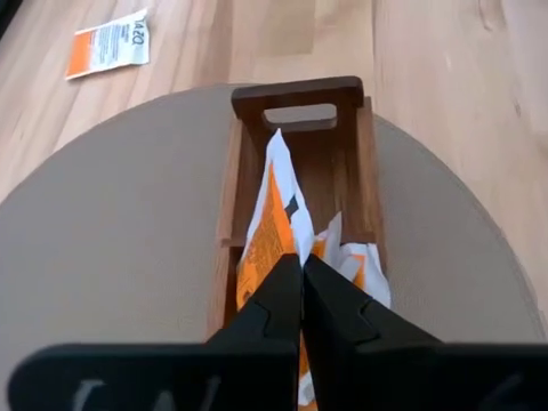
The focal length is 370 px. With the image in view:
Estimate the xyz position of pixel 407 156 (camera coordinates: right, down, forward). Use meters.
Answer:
(0.084, -0.031, 0.235)

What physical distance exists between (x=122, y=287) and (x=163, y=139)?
0.113 metres

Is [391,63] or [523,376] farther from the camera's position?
[391,63]

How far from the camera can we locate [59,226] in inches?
10.33

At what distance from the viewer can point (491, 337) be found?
0.597 ft

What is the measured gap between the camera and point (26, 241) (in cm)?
26.2

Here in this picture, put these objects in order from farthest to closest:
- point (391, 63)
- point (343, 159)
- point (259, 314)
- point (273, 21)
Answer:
point (273, 21) > point (391, 63) > point (343, 159) > point (259, 314)

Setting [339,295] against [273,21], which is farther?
[273,21]

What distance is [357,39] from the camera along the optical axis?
28.9cm

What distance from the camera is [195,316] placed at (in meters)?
0.214

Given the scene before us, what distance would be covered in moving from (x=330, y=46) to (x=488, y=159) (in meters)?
0.146

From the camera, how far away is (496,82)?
24.7 centimetres

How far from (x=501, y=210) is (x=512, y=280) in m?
0.040

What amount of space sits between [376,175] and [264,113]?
7.3 centimetres

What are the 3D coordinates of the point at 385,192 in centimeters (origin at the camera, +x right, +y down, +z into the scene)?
(6.8, -0.8, 22.7)

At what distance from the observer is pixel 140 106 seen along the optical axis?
30.1 centimetres

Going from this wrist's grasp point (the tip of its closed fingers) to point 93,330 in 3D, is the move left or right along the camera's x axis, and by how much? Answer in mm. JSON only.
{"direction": "left", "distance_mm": 119}

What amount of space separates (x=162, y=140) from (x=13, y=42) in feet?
0.820

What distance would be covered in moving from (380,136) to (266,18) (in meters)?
0.159

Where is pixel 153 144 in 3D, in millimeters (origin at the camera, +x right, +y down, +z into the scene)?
(-92, -47, 280)

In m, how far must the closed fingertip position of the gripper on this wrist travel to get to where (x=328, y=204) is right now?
0.119

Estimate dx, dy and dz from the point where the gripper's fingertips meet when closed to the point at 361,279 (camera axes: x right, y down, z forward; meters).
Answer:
(0.027, 0.010, 0.040)

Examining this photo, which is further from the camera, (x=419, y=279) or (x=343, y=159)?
(x=343, y=159)

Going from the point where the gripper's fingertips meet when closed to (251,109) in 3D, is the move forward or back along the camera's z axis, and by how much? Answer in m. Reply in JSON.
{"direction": "forward", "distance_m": 0.092}

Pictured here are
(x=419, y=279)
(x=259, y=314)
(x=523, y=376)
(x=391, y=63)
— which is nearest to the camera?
(x=523, y=376)

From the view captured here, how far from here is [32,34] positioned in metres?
0.382

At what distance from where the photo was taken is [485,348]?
3.6cm
